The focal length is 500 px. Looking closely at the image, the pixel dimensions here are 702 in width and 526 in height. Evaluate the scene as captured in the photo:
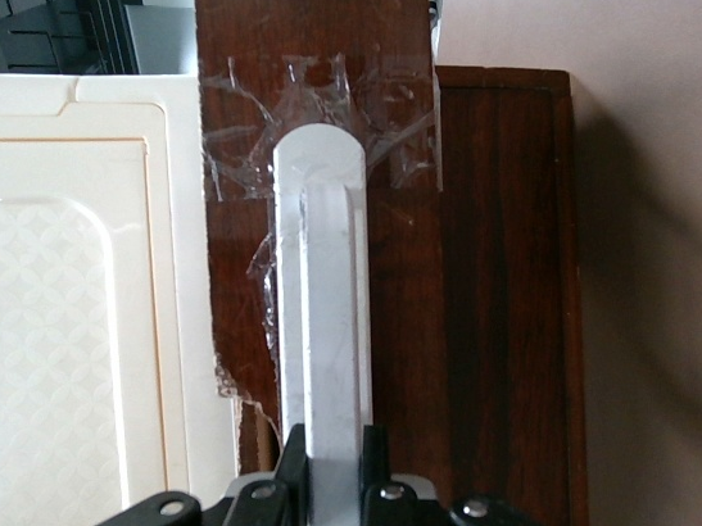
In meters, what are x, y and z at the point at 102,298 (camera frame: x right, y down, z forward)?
(-0.135, 0.019, 0.274)

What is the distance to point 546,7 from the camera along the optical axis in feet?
1.04

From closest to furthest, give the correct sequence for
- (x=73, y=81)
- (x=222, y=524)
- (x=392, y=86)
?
1. (x=222, y=524)
2. (x=392, y=86)
3. (x=73, y=81)

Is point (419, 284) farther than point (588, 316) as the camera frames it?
No

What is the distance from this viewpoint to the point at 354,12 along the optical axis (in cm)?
15.7

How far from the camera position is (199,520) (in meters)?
0.11

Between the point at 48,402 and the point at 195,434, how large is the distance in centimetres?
7.9

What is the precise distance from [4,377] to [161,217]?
11.7 centimetres

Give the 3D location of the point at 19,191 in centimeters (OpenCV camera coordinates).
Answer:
(-17.3, -3.7, 26.6)

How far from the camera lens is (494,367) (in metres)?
0.29

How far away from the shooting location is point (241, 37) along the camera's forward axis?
153 millimetres

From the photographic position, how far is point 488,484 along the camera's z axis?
29.4 centimetres

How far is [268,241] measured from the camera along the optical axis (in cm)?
15.8

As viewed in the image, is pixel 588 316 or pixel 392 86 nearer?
pixel 392 86

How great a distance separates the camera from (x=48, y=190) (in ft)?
0.88

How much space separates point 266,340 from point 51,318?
17.3cm

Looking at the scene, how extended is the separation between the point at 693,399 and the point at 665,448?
0.04 metres

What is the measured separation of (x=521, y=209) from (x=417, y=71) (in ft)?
0.52

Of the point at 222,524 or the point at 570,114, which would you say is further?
the point at 570,114

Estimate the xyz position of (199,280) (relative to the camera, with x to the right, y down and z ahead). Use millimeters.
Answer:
(-84, 10, 280)

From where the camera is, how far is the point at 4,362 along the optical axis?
0.881ft

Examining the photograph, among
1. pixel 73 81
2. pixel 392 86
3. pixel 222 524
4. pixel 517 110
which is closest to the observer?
pixel 222 524

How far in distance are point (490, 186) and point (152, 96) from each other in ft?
0.64
